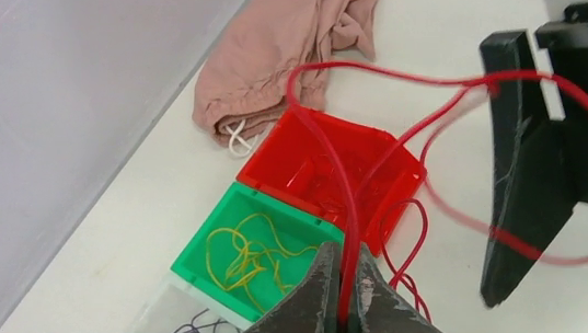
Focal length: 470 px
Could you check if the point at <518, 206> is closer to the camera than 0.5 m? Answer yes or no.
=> yes
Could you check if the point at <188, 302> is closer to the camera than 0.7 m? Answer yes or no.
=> yes
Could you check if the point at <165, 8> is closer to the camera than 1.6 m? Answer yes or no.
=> yes
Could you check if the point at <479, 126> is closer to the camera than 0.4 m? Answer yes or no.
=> no
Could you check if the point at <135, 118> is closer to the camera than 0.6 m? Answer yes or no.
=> no
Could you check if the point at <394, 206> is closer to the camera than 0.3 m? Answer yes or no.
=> no
